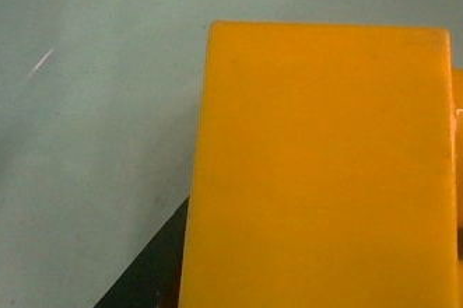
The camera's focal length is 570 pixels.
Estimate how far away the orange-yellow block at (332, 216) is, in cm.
7.1
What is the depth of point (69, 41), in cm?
11.4
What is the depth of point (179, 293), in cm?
6.8
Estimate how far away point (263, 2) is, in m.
0.120
